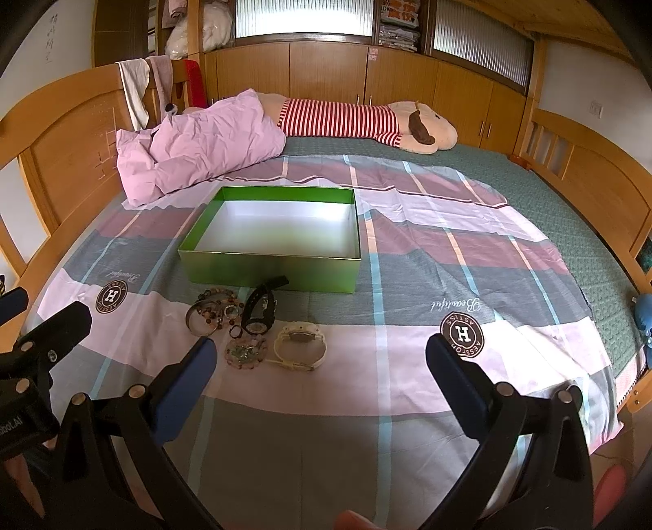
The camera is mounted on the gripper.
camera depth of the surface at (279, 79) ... 990 mm
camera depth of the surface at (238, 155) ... 666 mm
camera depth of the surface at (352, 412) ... 253 mm
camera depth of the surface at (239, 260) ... 344 mm
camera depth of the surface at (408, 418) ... 245 mm
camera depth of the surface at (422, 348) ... 316 mm
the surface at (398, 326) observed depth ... 342 mm
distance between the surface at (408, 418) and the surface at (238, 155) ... 746 mm
